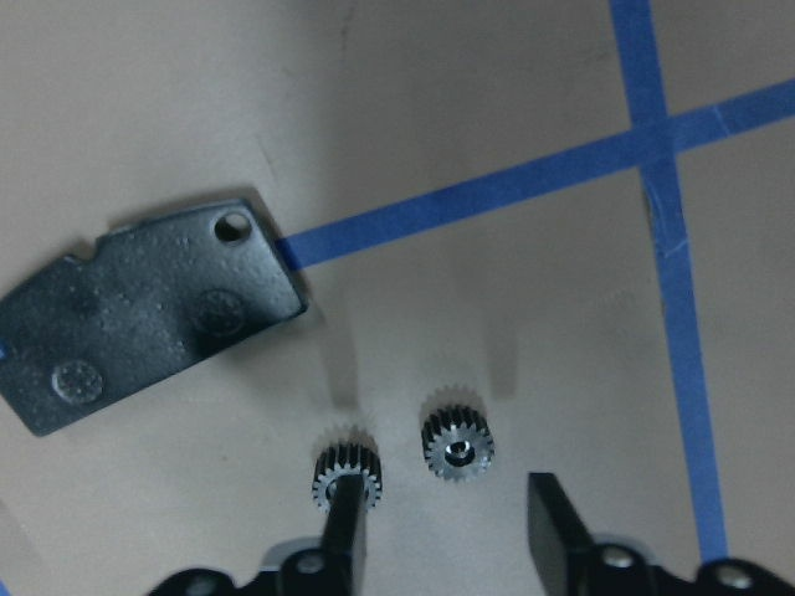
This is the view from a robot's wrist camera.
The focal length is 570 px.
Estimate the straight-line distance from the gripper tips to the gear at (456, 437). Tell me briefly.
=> Close to 23 millimetres.
